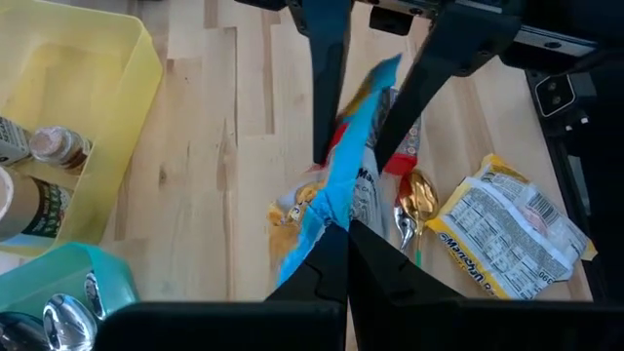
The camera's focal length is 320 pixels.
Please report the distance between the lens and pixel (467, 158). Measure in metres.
approximately 0.363 m
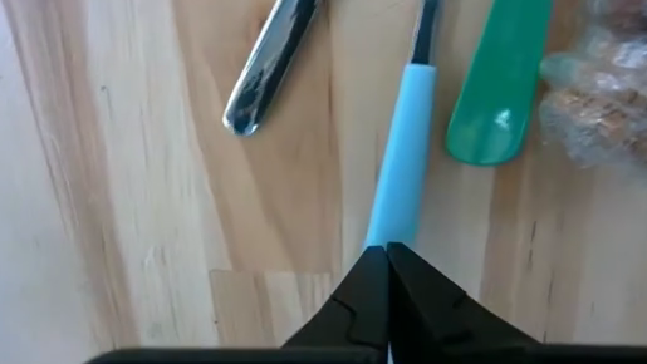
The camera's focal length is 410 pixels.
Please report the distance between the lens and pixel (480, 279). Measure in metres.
approximately 0.125 m
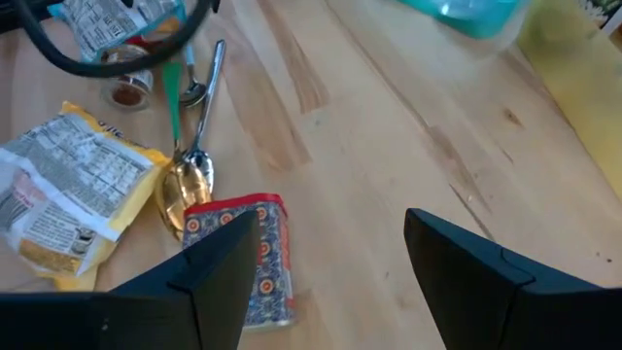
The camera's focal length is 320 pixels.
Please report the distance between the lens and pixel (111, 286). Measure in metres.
approximately 0.234 m
